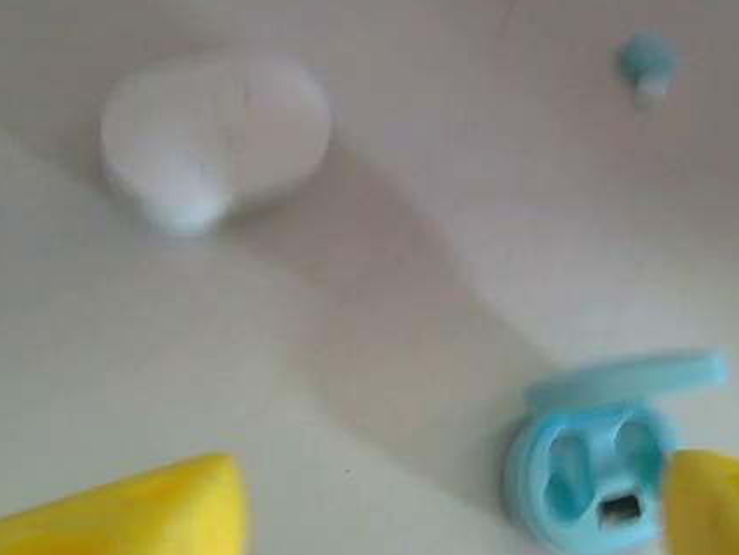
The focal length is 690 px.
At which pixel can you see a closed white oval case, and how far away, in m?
[214, 138], 0.174 m

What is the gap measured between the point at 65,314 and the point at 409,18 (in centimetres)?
14.7

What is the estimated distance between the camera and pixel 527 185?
234mm

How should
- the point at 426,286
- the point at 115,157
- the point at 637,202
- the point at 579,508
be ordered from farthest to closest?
the point at 637,202 > the point at 426,286 > the point at 579,508 > the point at 115,157

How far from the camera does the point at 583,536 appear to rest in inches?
7.40

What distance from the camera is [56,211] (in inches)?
7.25

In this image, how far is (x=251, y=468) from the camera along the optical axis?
183 millimetres

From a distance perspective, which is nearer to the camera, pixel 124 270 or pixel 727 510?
pixel 727 510

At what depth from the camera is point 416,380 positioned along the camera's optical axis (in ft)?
0.665

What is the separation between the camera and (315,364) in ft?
0.639

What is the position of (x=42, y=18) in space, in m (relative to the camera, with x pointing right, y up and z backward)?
(-0.091, 0.073, -0.196)

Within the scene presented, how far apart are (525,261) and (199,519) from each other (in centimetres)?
16.3

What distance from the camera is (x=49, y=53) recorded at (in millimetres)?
194

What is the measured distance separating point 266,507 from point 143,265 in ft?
0.231

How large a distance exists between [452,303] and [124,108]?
0.108 metres

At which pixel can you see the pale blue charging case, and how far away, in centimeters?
(605,468), 19.4 centimeters

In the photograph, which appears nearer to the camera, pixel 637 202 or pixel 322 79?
pixel 322 79

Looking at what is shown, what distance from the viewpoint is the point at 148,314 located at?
0.185 m

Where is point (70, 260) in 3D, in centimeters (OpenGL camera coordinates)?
(-7.6, 0.5, -18.2)
